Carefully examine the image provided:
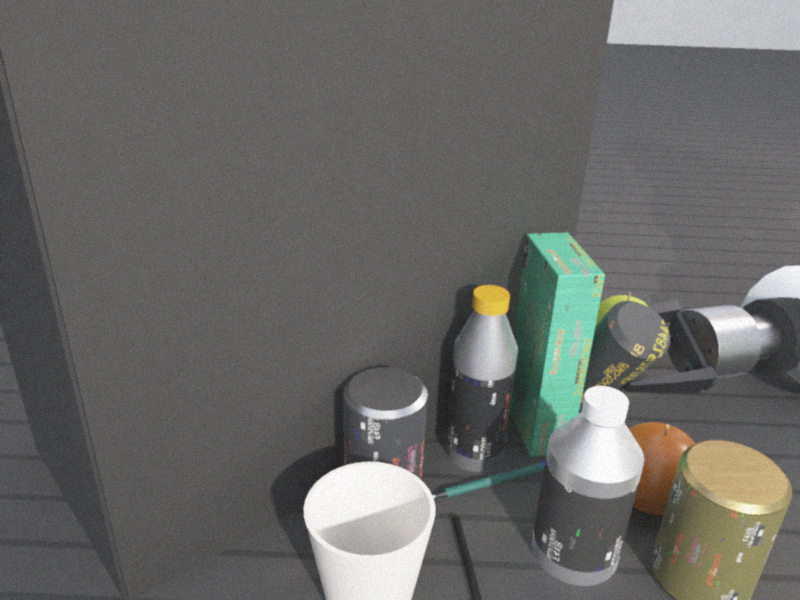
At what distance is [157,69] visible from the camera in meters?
0.38

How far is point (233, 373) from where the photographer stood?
19.49 inches

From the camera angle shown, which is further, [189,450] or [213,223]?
[189,450]

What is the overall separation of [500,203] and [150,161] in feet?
1.04

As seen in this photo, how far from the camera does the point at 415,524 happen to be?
1.684ft

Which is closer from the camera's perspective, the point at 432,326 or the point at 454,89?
the point at 454,89

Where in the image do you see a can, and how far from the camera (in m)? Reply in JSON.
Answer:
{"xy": [719, 522], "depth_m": 0.479}

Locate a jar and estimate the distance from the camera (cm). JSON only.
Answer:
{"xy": [625, 345], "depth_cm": 60.7}

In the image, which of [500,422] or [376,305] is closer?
[376,305]

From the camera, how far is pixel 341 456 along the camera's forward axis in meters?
0.61

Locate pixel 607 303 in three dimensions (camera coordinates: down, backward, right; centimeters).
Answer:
(0.4, -81.1, 23.9)

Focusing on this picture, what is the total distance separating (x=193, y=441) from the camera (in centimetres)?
49.6

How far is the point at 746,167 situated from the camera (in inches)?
58.40

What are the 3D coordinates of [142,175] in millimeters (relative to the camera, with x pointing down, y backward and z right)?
(-70, -396, -145)

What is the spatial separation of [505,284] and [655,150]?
42.07 inches

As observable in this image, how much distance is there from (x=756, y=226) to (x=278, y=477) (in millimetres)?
981

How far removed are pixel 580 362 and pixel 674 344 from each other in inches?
6.13

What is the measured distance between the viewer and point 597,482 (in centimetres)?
49.0

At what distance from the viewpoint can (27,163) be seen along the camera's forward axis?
0.35m
